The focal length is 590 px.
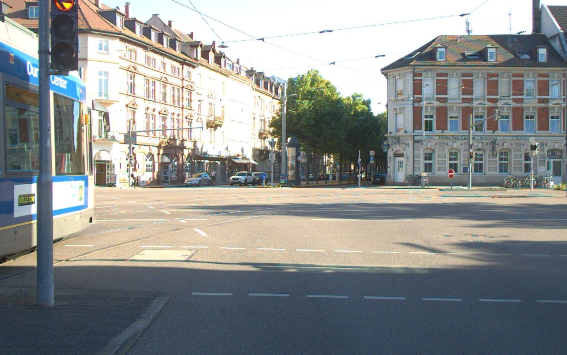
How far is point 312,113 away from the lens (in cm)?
6603

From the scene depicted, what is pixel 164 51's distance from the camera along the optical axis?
221ft

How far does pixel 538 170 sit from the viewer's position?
5784 cm

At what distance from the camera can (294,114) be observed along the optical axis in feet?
220

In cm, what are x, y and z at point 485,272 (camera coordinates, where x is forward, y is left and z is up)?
(885, -303, -135)

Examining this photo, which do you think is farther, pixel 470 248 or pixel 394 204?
pixel 394 204

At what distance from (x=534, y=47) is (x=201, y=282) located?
59.8 m

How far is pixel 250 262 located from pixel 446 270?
2.98 m

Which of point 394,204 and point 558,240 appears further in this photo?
point 394,204

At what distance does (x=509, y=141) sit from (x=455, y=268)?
5271 cm

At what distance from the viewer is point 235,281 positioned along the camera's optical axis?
7.79m

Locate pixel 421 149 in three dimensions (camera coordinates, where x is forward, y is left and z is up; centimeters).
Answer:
(5766, -1350, 258)

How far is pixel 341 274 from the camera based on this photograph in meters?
8.35

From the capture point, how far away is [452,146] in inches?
2268

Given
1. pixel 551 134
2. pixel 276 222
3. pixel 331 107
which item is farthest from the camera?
pixel 331 107

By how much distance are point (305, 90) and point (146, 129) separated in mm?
18401

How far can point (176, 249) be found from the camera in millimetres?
10313

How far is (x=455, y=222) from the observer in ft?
53.8

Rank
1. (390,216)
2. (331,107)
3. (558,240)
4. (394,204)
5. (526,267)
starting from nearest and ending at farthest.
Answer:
(526,267), (558,240), (390,216), (394,204), (331,107)

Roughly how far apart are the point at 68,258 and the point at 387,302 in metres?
5.22

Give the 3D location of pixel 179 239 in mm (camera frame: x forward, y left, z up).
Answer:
(11949, 2101, -1180)

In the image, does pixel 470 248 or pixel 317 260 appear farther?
pixel 470 248

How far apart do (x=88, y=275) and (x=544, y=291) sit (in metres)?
5.94
